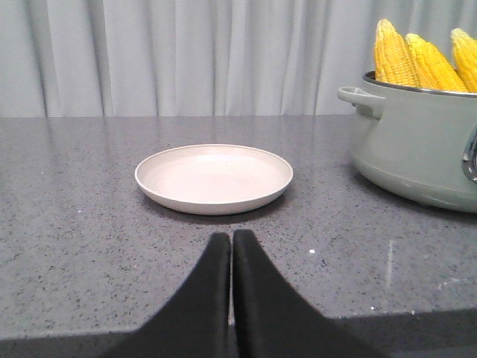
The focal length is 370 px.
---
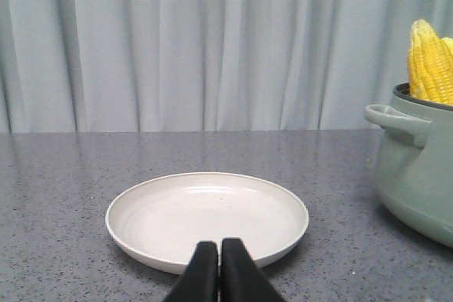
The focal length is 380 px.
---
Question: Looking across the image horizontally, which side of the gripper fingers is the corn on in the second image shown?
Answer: Right

